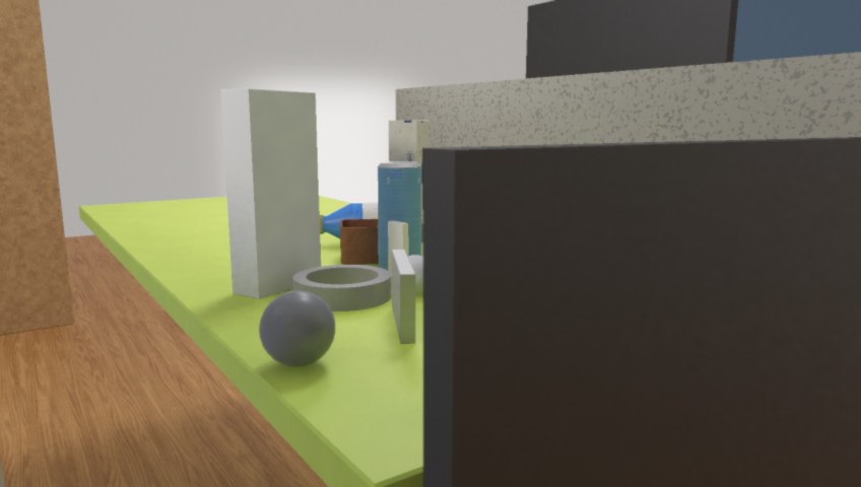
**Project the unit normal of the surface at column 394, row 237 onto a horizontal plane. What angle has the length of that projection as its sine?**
90°.

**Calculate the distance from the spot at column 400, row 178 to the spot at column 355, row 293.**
18 cm.

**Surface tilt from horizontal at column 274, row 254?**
90°.

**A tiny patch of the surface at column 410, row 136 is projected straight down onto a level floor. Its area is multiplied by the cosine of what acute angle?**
90°.

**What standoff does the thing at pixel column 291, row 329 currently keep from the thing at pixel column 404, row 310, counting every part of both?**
6 cm.

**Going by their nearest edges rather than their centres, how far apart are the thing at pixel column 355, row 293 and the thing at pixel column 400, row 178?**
6 cm.

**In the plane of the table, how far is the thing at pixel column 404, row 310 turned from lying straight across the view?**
83°.

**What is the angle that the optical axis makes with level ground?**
11°.

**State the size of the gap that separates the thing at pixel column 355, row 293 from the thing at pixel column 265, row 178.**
2 cm.

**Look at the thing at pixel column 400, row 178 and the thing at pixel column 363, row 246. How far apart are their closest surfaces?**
2 cm.

